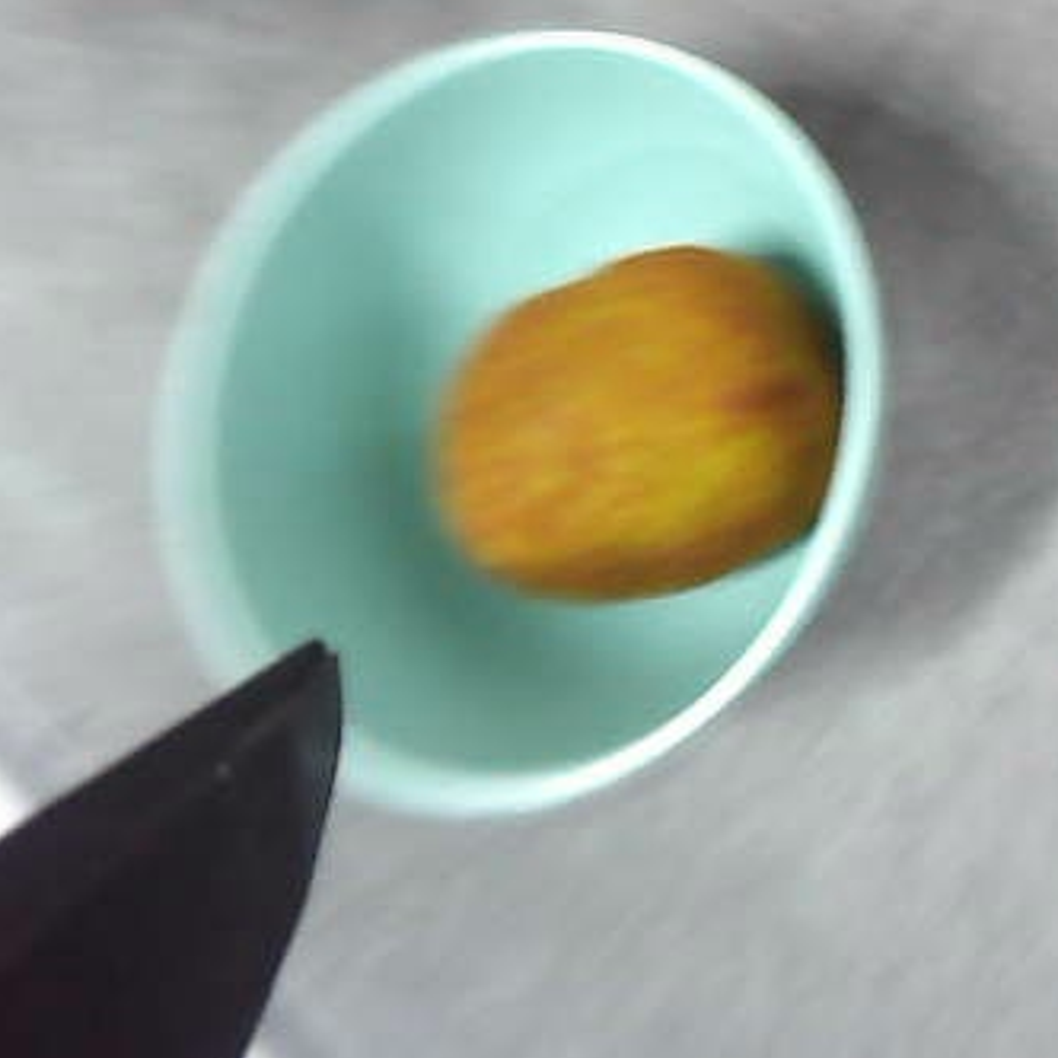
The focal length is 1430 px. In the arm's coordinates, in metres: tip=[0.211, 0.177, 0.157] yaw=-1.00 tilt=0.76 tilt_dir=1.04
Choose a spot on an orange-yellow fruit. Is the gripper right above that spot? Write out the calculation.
Orange-yellow fruit: pixel (642, 415)
Where the gripper would land: (1031, 733)
Offset right in the picture ≈ -0.048 m
Offset up in the picture ≈ 0.046 m
Picture right, in the arm's axes = (cos(yaw), sin(yaw)) = (cos(-1.00), sin(-1.00)) = (0.540, -0.841)
Picture up, in the arm's axes = (-sin(yaw), cos(yaw)) = (0.841, 0.540)
Move = offset right × picture right + offset up × picture up = -0.048 × (0.540, -0.841) + 0.046 × (0.841, 0.540) = (0.013, 0.065) m
New position = tip + move = (0.211, 0.177) + (0.013, 0.065) = (0.224, 0.242) m
Length of the move = √(0.013² + 0.065²) = 0.066 m
Lined up (within 0.02 m)? 0.066 ≥ 0.02, so no
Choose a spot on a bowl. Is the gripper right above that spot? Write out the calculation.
Bowl: pixel (498, 167)
Where the gripper would land: (1031, 733)
Offset right in the picture ≈ -0.082 m
Offset up in the picture ≈ 0.097 m
Picture right, in the arm's axes = (cos(yaw), sin(yaw)) = (cos(-1.00), sin(-1.00)) = (0.540, -0.841)
Picture up, in the arm's axes = (-sin(yaw), cos(yaw)) = (0.841, 0.540)
Move = offset right × picture right + offset up × picture up = -0.082 × (0.540, -0.841) + 0.097 × (0.841, 0.540) = (0.037, 0.121) m
New position = tip + move = (0.211, 0.177) + (0.037, 0.121) = (0.248, 0.298) m
Length of the move = √(0.037² + 0.121²) = 0.127 m
Lined up (within 0.02 m)? 0.127 ≥ 0.02, so no
